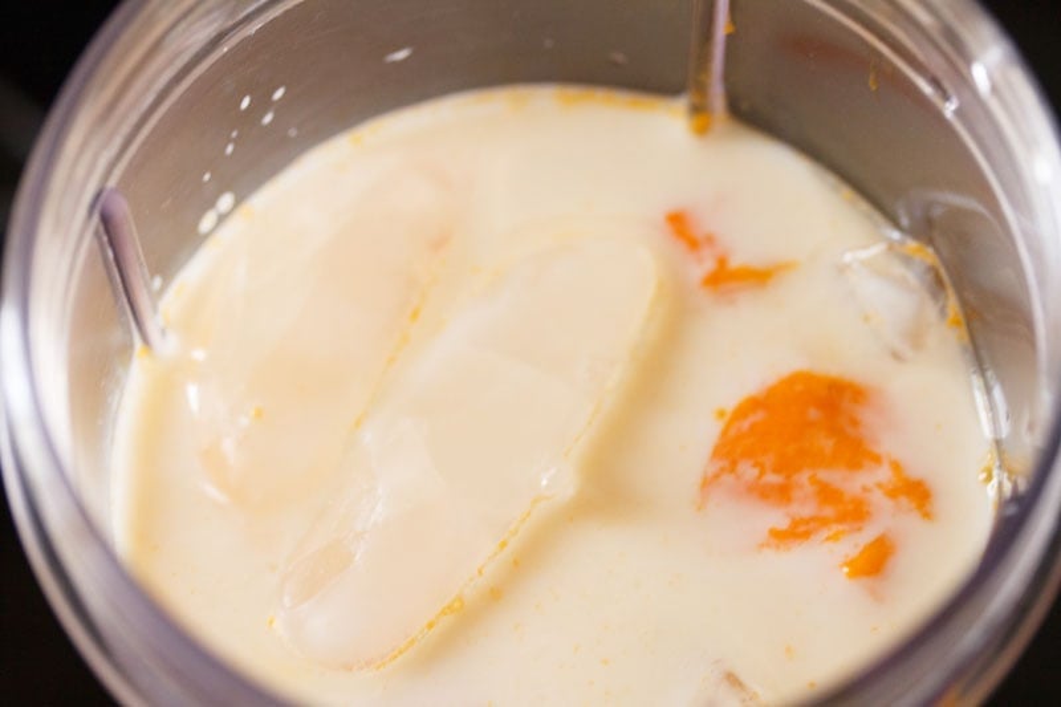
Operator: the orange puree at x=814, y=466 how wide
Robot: 2 cm
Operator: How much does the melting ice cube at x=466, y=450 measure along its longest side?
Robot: 5 cm
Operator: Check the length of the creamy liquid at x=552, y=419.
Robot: 8 cm
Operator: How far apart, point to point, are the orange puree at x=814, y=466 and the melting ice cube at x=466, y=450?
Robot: 3 cm
